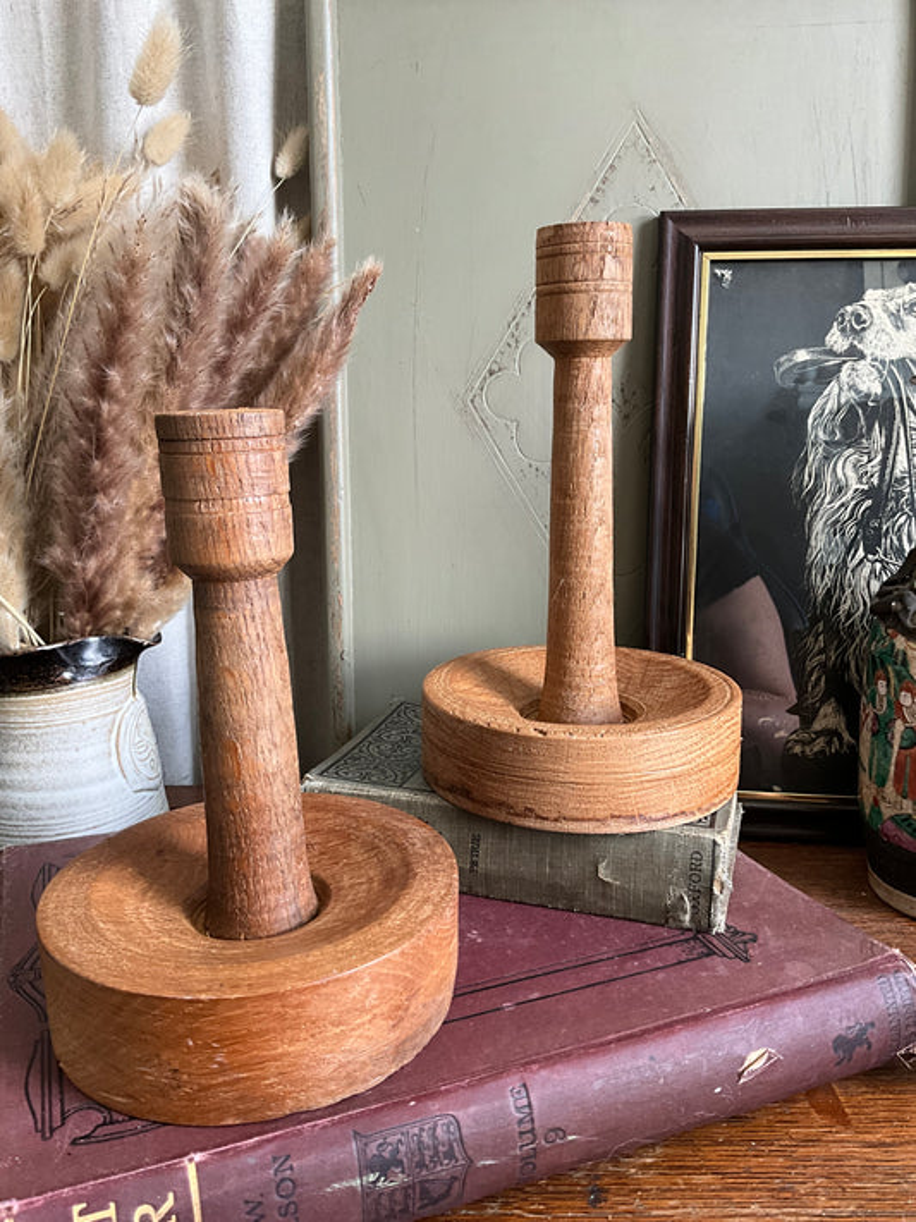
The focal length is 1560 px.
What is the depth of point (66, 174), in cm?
57.3
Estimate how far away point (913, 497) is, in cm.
64.4
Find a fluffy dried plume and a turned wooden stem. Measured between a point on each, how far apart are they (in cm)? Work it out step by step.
Fluffy dried plume: pixel (98, 447), depth ≈ 57.3 cm
Turned wooden stem: pixel (239, 659), depth ≈ 45.3 cm
Gap in the image plane ≈ 10.1 cm
Depth gap = 57.3 - 45.3 = 12.0 cm
Distance = sqrt(gap in the image plane^2 + depth gap^2) = sqrt(10.1^2 + 12.0^2) = 15.7 cm
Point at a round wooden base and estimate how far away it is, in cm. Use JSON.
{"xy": [258, 990], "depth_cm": 42.5}
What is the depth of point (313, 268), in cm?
60.9
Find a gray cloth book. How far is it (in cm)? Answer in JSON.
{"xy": [547, 856], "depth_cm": 54.8}
